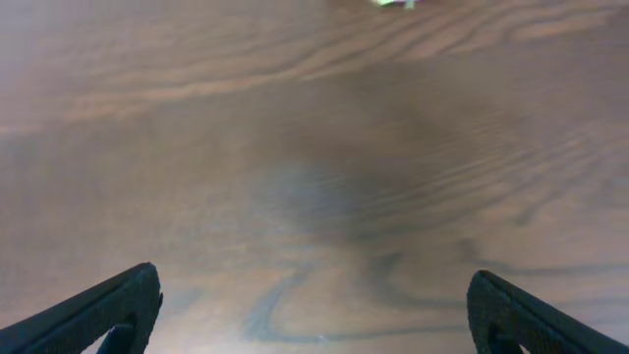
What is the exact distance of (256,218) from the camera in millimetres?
264

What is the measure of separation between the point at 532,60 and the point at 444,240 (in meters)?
0.205

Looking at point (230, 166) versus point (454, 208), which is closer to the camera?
point (454, 208)

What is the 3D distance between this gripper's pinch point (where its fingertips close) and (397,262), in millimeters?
168

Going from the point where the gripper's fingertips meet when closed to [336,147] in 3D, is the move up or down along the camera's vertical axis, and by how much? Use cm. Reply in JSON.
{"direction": "up", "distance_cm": 6.0}

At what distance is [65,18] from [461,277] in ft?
1.590

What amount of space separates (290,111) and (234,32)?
0.386ft

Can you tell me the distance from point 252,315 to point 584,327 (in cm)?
21.4

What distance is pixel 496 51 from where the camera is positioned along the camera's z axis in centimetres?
31.4

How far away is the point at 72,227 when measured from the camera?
0.268 meters

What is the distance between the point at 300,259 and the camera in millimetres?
250

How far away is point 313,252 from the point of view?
25.1 cm

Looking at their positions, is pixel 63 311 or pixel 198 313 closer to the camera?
pixel 63 311

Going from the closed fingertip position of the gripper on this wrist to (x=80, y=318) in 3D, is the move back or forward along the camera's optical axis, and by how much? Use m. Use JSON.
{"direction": "back", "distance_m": 0.030}

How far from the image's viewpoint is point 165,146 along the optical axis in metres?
0.292

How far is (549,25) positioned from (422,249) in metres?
0.273

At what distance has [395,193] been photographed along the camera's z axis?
0.266 meters

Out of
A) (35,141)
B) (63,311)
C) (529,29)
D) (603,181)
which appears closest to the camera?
(63,311)

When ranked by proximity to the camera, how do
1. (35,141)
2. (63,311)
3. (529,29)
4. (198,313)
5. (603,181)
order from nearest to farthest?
(63,311)
(198,313)
(603,181)
(35,141)
(529,29)

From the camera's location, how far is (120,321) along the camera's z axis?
0.078 metres

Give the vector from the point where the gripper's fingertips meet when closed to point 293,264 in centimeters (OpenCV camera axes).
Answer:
(-1.4, 3.4, 15.4)

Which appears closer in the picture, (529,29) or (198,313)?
(198,313)

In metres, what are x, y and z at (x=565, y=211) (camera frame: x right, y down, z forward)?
(0.204, 0.029, 0.253)

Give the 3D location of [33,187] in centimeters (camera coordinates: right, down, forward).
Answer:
(-24.9, 1.0, 28.3)

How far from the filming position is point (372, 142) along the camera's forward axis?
28.4cm

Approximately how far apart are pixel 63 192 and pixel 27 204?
1.25 inches

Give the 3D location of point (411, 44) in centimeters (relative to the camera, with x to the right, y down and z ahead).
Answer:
(10.1, -13.3, 32.2)
